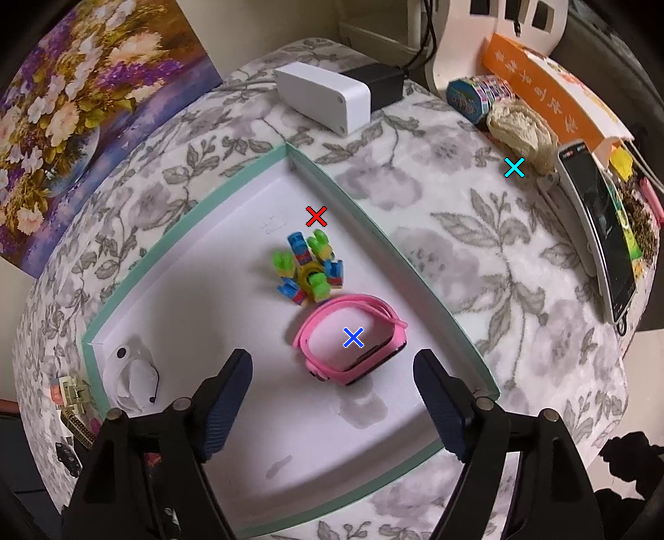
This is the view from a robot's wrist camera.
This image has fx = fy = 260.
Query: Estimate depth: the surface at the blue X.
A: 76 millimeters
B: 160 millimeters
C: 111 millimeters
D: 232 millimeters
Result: B
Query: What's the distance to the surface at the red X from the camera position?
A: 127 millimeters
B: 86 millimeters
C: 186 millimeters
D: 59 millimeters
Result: C
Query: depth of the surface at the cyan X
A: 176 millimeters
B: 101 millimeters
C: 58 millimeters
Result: A
